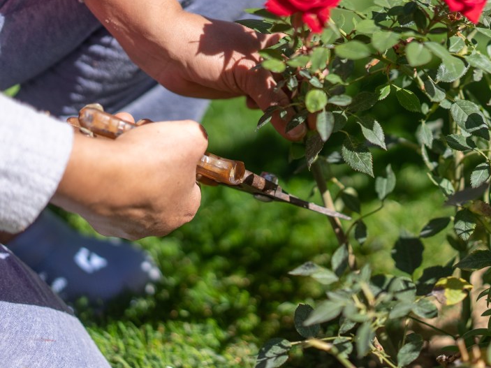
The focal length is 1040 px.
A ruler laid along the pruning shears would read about 200 mm.
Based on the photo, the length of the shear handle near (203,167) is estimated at 118 mm.
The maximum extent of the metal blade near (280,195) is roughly 89 mm.
